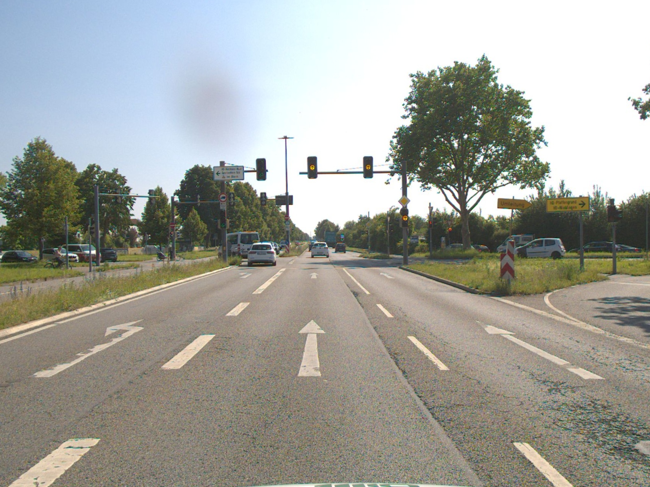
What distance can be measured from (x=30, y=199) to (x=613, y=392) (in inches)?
2089

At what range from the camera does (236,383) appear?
24.5ft

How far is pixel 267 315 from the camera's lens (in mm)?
14362

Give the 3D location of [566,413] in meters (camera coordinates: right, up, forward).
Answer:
(2.24, -1.50, 6.08)

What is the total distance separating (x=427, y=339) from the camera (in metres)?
10.8

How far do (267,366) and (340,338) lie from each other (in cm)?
259

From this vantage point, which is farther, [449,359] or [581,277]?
[581,277]

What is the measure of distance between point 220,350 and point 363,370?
8.03 ft

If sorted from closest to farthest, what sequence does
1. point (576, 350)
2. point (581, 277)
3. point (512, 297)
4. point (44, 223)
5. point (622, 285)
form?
point (576, 350) < point (512, 297) < point (622, 285) < point (581, 277) < point (44, 223)

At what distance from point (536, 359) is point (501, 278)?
1381cm

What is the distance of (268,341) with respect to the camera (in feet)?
34.6

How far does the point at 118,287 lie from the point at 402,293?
8514mm

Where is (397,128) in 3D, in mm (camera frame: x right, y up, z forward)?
(6228, 9518, 56895)

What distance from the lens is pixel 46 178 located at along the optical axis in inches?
2132

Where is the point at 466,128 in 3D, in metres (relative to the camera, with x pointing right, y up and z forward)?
(11.39, 8.84, 53.02)

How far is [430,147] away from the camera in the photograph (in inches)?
2131

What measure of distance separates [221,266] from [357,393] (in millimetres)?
30656

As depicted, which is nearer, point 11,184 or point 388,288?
point 388,288

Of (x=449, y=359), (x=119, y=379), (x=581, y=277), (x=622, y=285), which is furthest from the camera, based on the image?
(x=581, y=277)

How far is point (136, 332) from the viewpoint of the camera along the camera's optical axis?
11580 millimetres

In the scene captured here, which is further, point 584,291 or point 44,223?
point 44,223

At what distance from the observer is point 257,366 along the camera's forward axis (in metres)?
8.46

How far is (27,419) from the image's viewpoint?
5.90 meters
